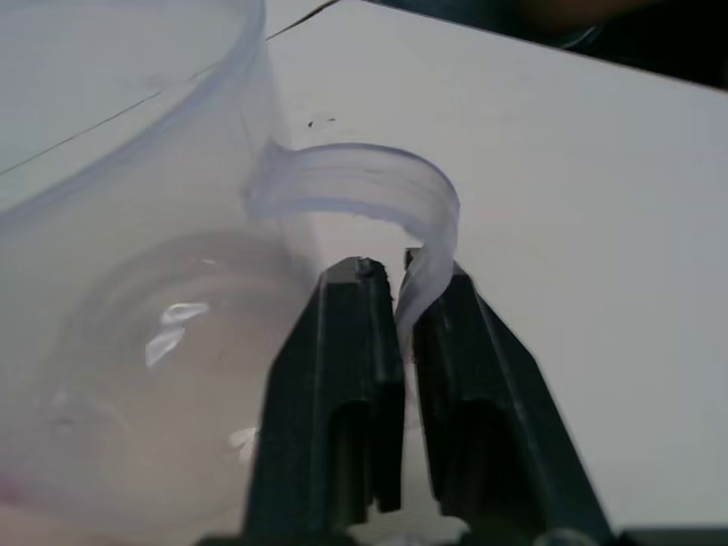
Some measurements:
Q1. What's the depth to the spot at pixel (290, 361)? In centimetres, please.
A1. 7 cm.

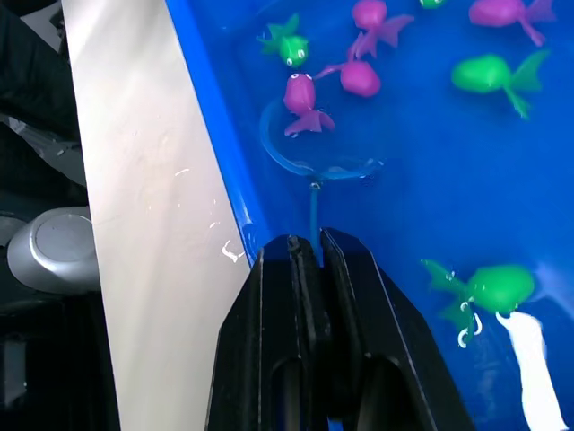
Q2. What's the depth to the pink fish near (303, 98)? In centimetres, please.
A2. 18 cm.

